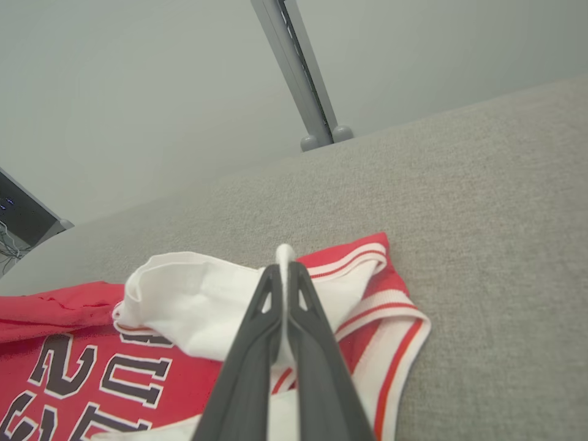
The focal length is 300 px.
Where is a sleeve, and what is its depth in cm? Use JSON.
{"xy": [3, 319], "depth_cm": 24.5}
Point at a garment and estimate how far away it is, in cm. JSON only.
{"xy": [67, 380], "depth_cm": 21.4}
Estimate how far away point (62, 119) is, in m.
0.775
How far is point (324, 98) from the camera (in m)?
0.582
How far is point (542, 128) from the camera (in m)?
0.195
